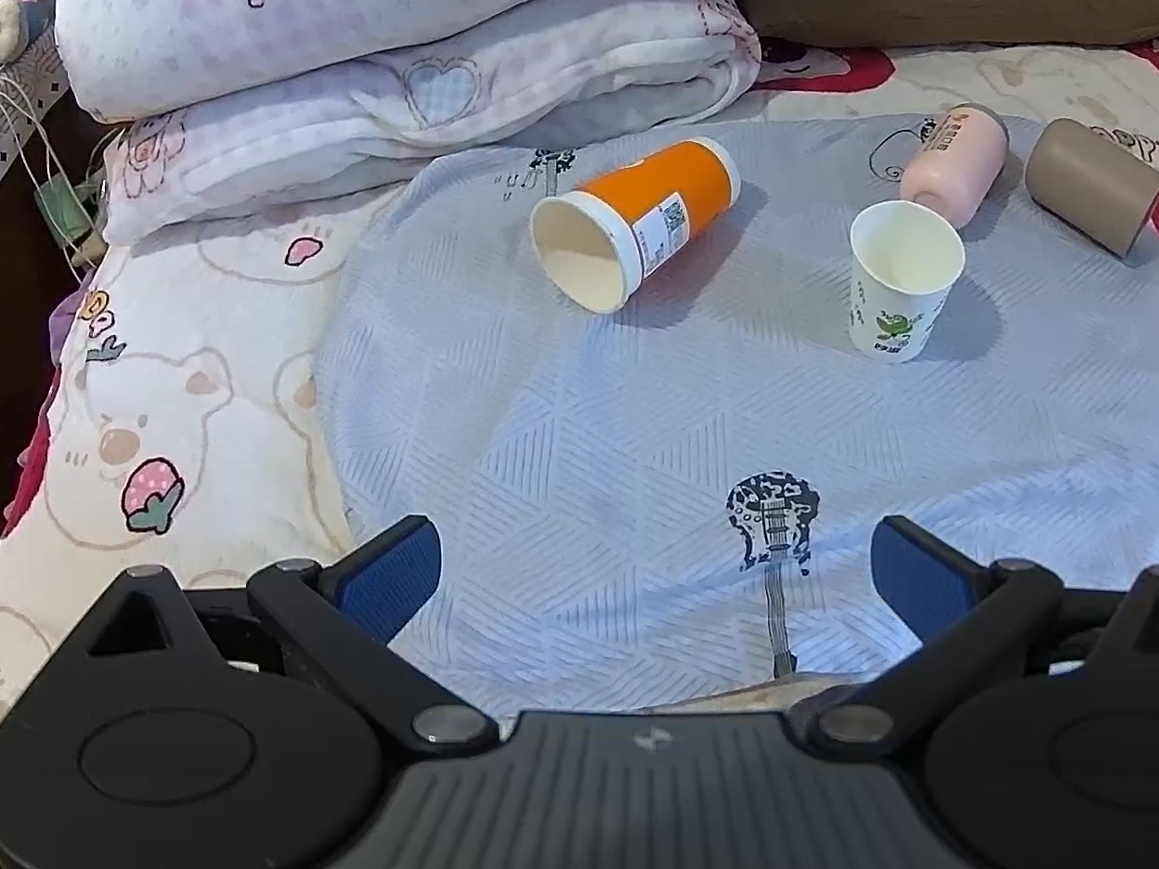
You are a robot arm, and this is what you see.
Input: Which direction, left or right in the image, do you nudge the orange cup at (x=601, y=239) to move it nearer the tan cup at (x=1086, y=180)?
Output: Right
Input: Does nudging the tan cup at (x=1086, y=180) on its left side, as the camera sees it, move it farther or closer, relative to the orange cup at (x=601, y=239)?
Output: Farther
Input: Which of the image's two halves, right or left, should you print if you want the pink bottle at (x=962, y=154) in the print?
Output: Right
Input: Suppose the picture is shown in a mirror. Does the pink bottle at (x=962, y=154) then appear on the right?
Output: No
